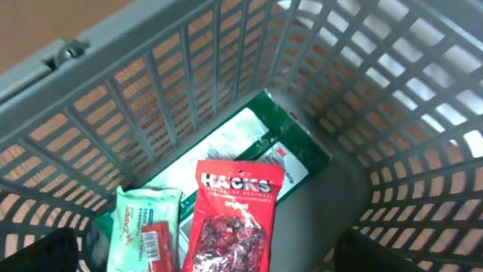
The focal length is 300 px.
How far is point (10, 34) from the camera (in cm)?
35.3
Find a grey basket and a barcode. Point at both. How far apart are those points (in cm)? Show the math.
Grey basket: at (363, 48), depth ≈ 30.3 cm
Barcode: at (150, 238), depth ≈ 34.4 cm
Gap across the image ≈ 31.0 cm
Depth gap = 34.4 - 30.3 = 4.1 cm
Total distance = √(gap across the image² + depth gap²) = √(31.0² + 4.1²) = 31.3 cm
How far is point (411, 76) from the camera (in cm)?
28.0
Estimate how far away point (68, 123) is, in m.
0.223
